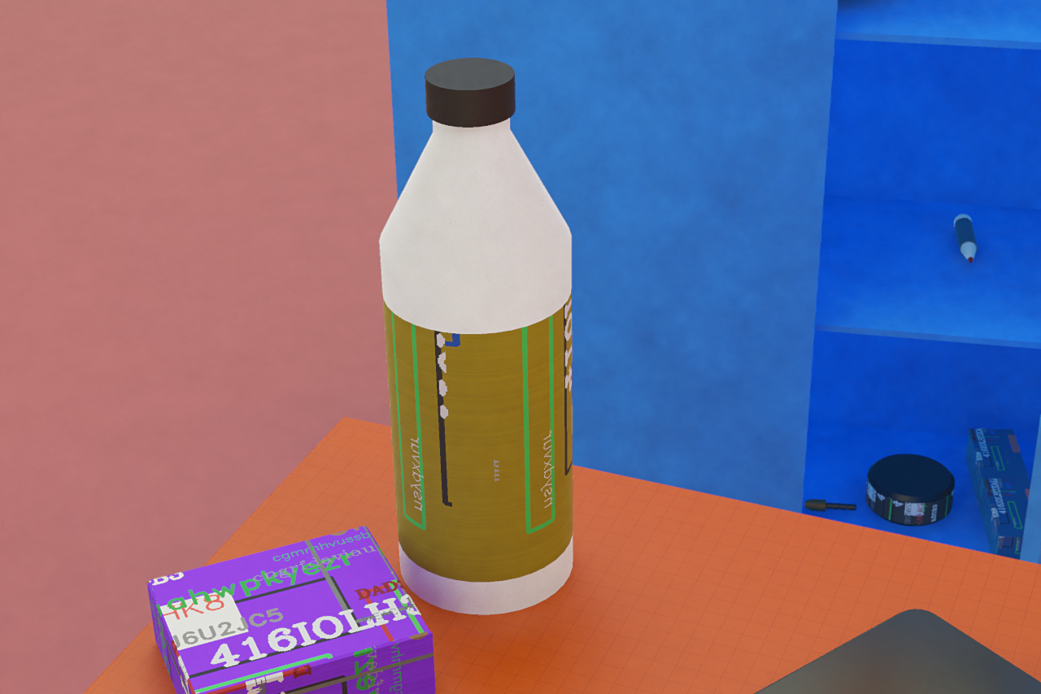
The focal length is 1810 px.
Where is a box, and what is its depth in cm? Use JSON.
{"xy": [294, 623], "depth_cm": 62.4}
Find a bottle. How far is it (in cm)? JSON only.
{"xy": [479, 357], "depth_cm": 61.7}
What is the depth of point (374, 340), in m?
2.133
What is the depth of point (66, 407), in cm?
201.3
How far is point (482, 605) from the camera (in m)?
0.669
